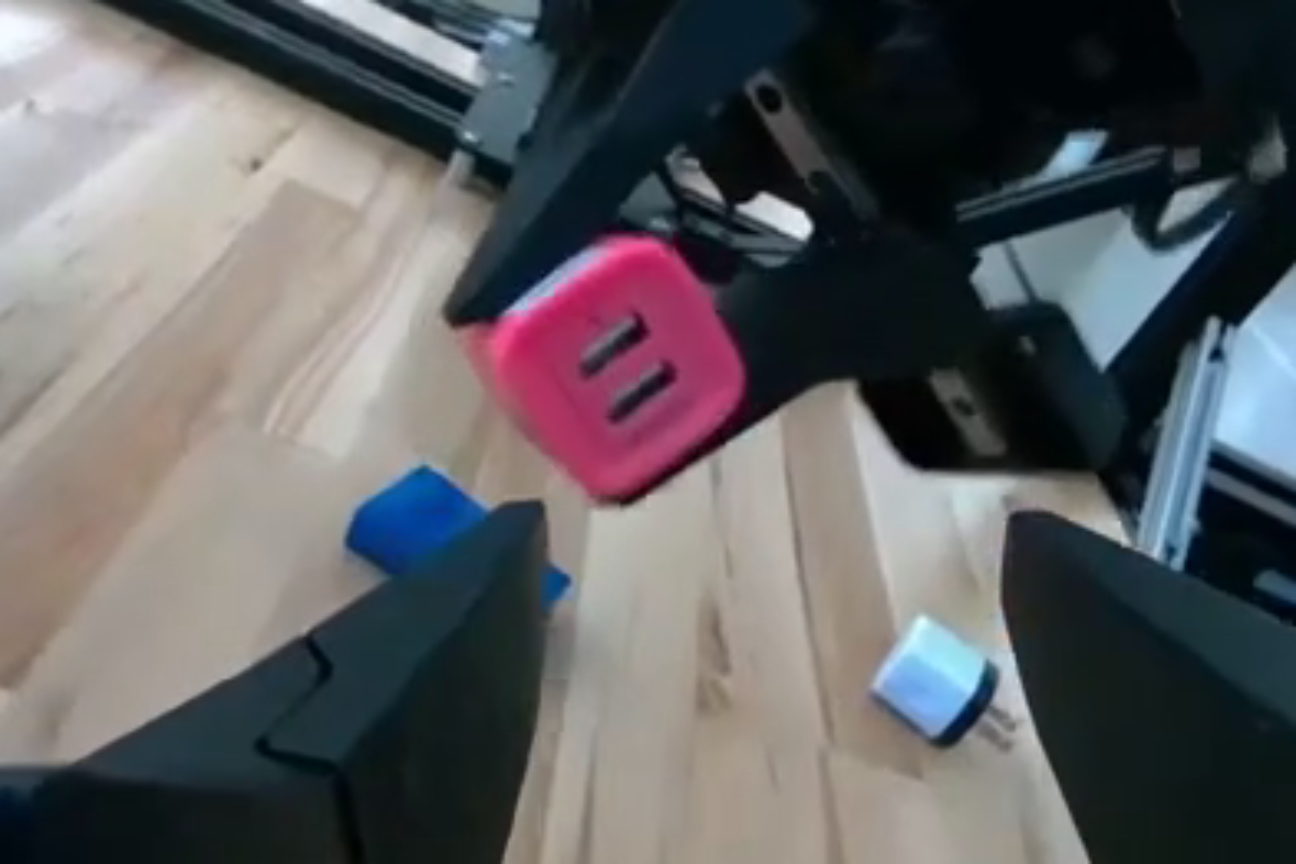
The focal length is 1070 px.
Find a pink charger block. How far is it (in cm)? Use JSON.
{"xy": [611, 364], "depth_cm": 16.2}
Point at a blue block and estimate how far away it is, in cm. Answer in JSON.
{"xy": [420, 512], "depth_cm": 32.5}
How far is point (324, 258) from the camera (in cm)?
43.9
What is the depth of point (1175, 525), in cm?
58.4
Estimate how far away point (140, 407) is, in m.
0.329
